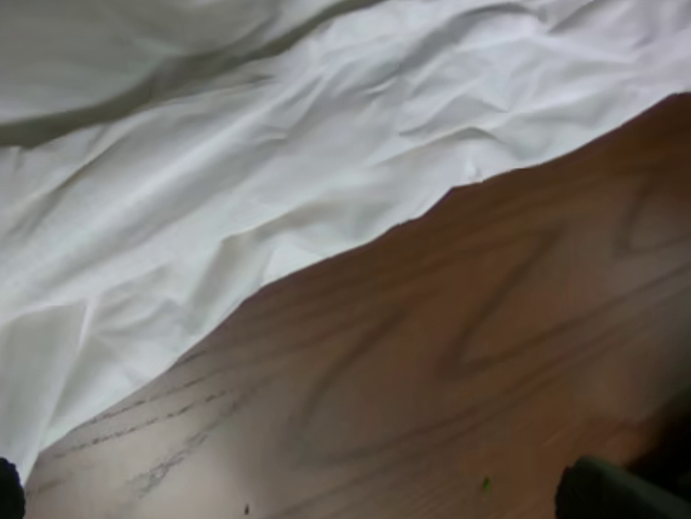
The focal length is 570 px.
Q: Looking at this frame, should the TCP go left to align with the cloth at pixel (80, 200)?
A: yes
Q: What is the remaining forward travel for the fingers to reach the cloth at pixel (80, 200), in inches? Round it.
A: 4in
